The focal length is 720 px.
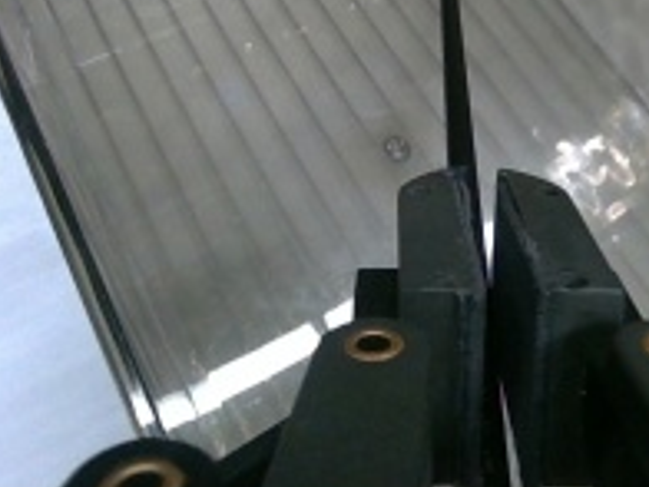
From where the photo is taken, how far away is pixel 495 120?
0.203 meters

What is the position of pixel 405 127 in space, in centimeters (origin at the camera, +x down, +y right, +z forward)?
(-3.3, 2.3, 20.3)

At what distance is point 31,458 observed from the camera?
6.99 inches

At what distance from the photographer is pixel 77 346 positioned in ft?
0.613

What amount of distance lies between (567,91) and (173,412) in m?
0.139

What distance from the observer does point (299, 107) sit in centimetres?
20.7

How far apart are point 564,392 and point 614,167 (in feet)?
0.449

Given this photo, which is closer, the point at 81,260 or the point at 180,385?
the point at 81,260

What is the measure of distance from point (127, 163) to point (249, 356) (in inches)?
2.52

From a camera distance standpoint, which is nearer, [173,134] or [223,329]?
[223,329]

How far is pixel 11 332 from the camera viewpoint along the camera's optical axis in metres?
0.189

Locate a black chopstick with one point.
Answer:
(455, 51)

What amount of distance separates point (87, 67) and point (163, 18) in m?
0.027

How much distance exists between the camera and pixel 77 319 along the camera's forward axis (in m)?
0.189

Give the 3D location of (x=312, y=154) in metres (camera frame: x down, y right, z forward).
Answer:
(-0.025, -0.003, 0.201)

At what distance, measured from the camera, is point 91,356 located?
0.609 feet

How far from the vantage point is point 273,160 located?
0.658ft

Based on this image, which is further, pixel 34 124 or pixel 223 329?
pixel 223 329
